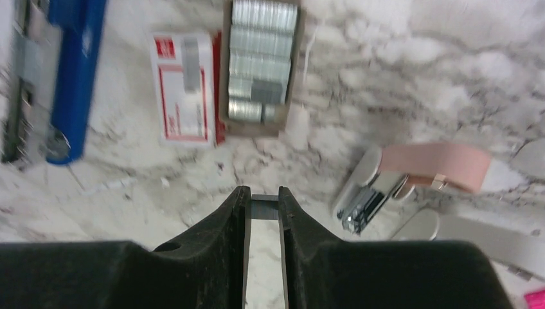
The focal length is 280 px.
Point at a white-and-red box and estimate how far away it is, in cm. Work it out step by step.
Location: (184, 53)
Endpoints: (184, 33), (189, 147)
Apparent span = √((189 - 184)² + (147 - 33)²) = 114 px
True span ≈ 6.5 cm
Depth = focal length × true span / apparent span = 280 × 6.5 / 114 = 16.0 cm
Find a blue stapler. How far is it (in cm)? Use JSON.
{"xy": [57, 25], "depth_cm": 14.2}
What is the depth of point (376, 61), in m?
0.16
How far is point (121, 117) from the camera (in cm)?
18.9
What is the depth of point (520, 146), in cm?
16.9
